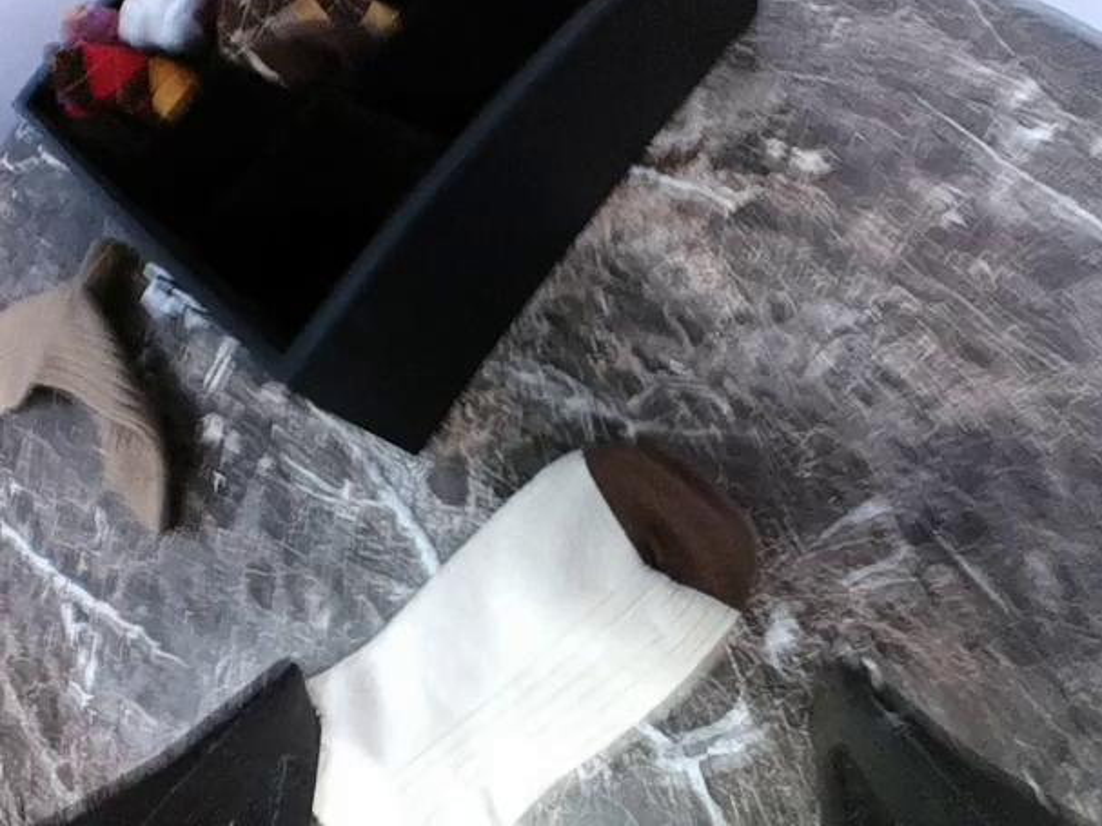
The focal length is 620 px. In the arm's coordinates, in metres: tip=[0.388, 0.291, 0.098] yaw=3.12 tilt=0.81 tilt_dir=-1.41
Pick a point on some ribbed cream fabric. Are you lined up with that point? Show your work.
Ribbed cream fabric: pixel (547, 639)
Going straight down, the gripper lands at: (619, 664)
Gap right in the picture ≈ -0.021 m
Gap up in the picture ≈ 0.008 m
Picture right, in the arm's axes = (cos(yaw), sin(yaw)) = (cos(3.12), sin(3.12)) = (-1.000, 0.022)
Picture up, in the arm's axes = (-sin(yaw), cos(yaw)) = (-0.022, -1.000)
Move = gap right × picture right + gap up × picture up = -0.021 × (-1.000, 0.022) + 0.008 × (-0.022, -1.000) = (0.021, -0.008) m
Goal = tip + move = (0.388, 0.291) + (0.021, -0.008) = (0.409, 0.283) m
Distance to move = √(0.021² + (-0.008)²) = 0.022 m
Lined up (within 0.02 m)? 0.022 ≥ 0.02, so no
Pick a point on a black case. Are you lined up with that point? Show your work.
Black case: pixel (360, 264)
Going straight down, the gripper lands at: (619, 664)
Gap right in the picture ≈ -0.051 m
Gap up in the picture ≈ 0.094 m
Picture right, in the arm's axes = (cos(yaw), sin(yaw)) = (cos(3.12), sin(3.12)) = (-1.000, 0.022)
Picture up, in the arm's axes = (-sin(yaw), cos(yaw)) = (-0.022, -1.000)
Move = gap right × picture right + gap up × picture up = -0.051 × (-1.000, 0.022) + 0.094 × (-0.022, -1.000) = (0.049, -0.095) m
Goal = tip + move = (0.388, 0.291) + (0.049, -0.095) = (0.437, 0.196) m
Distance to move = √(0.049² + (-0.095)²) = 0.107 m
Lined up (within 0.02 m)? 0.107 ≥ 0.02, so no
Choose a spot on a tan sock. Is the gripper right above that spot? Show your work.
Tan sock: pixel (59, 344)
Going straight down, the gripper lands at: (619, 664)
Gap right in the picture ≈ -0.291 m
Gap up in the picture ≈ 0.129 m
Picture right, in the arm's axes = (cos(yaw), sin(yaw)) = (cos(3.12), sin(3.12)) = (-1.000, 0.022)
Picture up, in the arm's axes = (-sin(yaw), cos(yaw)) = (-0.022, -1.000)
Move = gap right × picture right + gap up × picture up = -0.291 × (-1.000, 0.022) + 0.129 × (-0.022, -1.000) = (0.288, -0.135) m
Goal = tip + move = (0.388, 0.291) + (0.288, -0.135) = (0.676, 0.156) m
Distance to move = √(0.288² + (-0.135)²) = 0.318 m
Lined up (within 0.02 m)? 0.318 ≥ 0.02, so no
